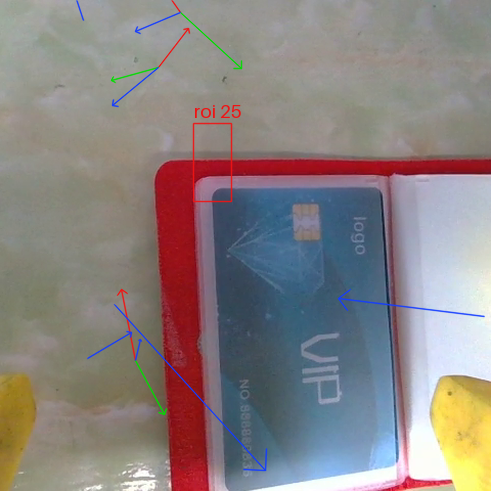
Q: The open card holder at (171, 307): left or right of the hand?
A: left
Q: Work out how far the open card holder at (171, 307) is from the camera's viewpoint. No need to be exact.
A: 0.12 meters
